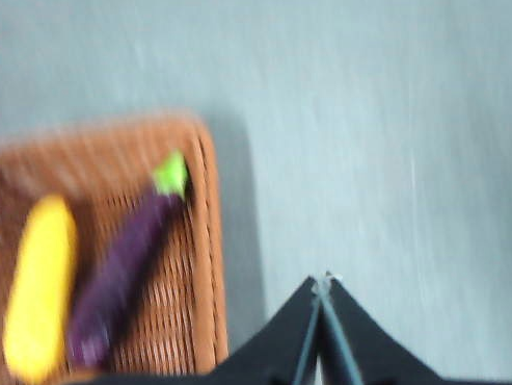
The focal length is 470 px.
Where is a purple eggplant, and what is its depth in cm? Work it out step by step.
Location: (126, 266)
Opposite edges: (75, 365), (178, 151)
Apparent size = √((178 - 75)² + (365 - 151)²) = 237 px
Actual size ≈ 17.6 cm
Depth = focal length × actual size / apparent size = 470 × 17.6 / 237 = 34.9 cm
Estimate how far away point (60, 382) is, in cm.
36.3
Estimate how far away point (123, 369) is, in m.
0.37
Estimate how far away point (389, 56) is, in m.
0.47
